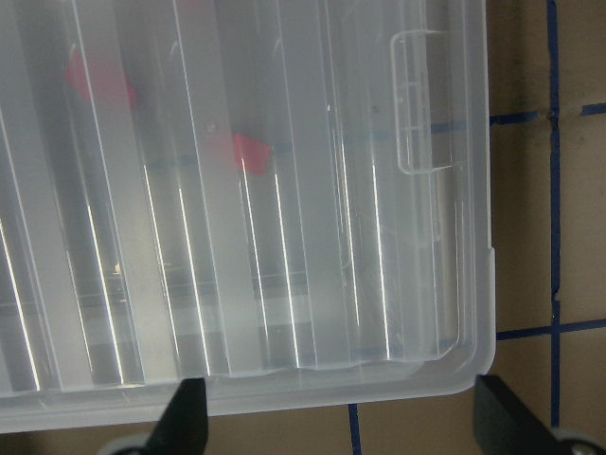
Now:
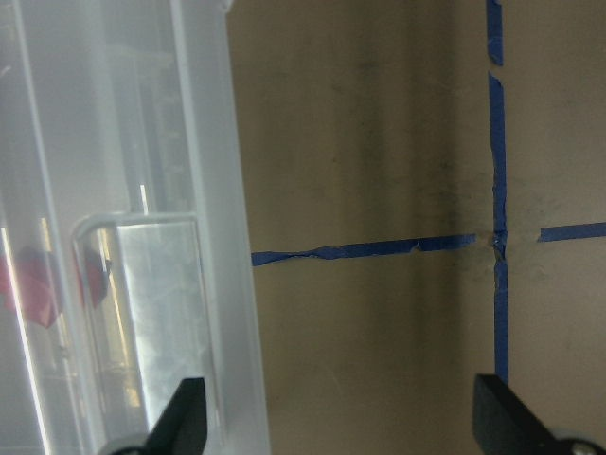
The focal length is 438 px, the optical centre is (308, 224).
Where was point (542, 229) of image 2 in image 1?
[583, 106]
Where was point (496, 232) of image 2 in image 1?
[552, 109]
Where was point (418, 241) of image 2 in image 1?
[498, 117]
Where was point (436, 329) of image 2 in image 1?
[509, 181]
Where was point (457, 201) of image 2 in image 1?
[525, 87]
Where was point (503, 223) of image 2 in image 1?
[556, 102]
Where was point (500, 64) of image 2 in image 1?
out of view
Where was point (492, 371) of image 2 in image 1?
[549, 211]
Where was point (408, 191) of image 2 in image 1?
[492, 80]
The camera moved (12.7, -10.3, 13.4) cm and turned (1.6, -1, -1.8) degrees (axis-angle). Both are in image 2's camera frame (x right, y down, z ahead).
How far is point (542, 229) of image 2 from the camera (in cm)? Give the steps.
Match in image 1: (583, 106)
Lens distortion: small
Without the rotation = (583, 106) rotated by (-1.6, 1, 1.8) degrees = (595, 127)
Disparity in y = 127 - 229 = -102 px
Pixels from centre = 127 - 224 = -97 px
Depth = (focal length · move down - pixels from centre · move ahead) / disparity = (438 · (-10.3) - (-97) · 13.4) / (-102) = (-4511.4 - (-1299.8)) / (-102) = -3211.6 / (-102) = 31.5 cm
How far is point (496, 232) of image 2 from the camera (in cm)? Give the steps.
Match in image 1: (552, 109)
Lens distortion: small
Without the rotation = (552, 109) rotated by (-1.6, 1, 1.8) degrees = (564, 129)
Disparity in y = 129 - 232 = -103 px
Pixels from centre = 129 - 224 = -95 px
Depth = (focal length · move down - pixels from centre · move ahead) / disparity = (438 · (-10.3) - (-95) · 13.4) / (-103) = (-4511.4 - (-1273)) / (-103) = -3238.4 / (-103) = 31.4 cm
